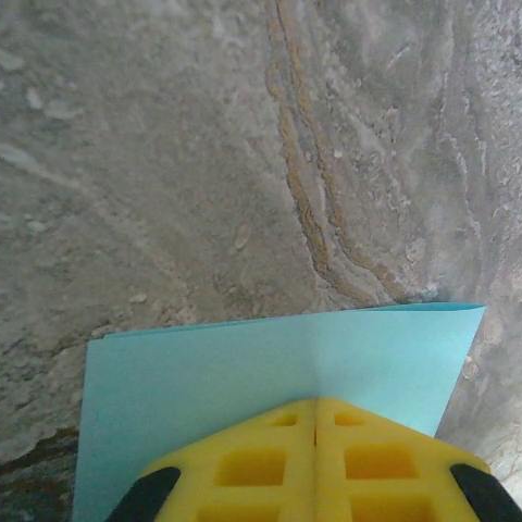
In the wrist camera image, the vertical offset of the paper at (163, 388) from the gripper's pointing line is 2.5 cm up.
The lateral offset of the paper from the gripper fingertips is 2.3 cm left.
